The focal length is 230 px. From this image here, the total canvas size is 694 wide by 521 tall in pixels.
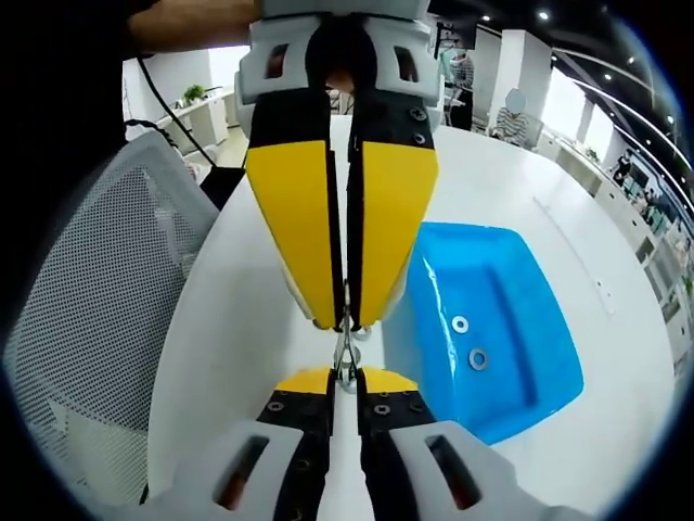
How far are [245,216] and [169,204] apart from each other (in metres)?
0.105

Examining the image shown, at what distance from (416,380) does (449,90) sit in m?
2.263

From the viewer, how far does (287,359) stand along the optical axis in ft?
0.514

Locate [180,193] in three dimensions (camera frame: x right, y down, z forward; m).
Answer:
(-0.213, -0.091, 0.224)

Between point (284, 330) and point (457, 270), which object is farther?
point (457, 270)

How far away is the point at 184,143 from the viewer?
236.7cm

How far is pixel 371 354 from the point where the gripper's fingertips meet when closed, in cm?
4.0

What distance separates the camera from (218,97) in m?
2.262

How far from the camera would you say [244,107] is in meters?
0.054

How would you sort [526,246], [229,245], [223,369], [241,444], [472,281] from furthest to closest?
1. [229,245]
2. [472,281]
3. [526,246]
4. [223,369]
5. [241,444]

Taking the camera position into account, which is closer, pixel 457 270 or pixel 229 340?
pixel 229 340

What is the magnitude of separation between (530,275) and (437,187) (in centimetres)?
21.6

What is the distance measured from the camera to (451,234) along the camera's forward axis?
0.614 feet

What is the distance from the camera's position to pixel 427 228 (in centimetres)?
18.1

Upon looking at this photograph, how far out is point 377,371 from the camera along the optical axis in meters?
0.101

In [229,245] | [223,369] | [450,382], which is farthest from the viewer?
[229,245]

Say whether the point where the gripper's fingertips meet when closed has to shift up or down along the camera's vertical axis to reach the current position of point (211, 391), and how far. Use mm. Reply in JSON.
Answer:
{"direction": "down", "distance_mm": 34}

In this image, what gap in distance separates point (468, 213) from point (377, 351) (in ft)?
0.784

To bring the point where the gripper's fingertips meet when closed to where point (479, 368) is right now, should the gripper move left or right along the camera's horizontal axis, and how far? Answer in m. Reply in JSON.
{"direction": "right", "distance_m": 0.100}

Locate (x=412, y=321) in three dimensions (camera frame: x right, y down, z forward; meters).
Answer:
(0.053, 0.047, 0.181)

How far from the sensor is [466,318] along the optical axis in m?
0.179

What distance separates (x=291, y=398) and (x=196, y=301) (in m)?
0.166

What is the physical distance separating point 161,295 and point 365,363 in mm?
223

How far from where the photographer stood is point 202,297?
18.7 cm

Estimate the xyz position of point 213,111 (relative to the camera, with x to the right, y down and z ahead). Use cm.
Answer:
(-187.0, -213.4, 222.7)

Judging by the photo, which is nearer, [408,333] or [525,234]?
[408,333]

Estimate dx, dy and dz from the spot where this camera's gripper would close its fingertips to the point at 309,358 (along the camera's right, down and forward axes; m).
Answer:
(-0.033, 0.007, 0.033)
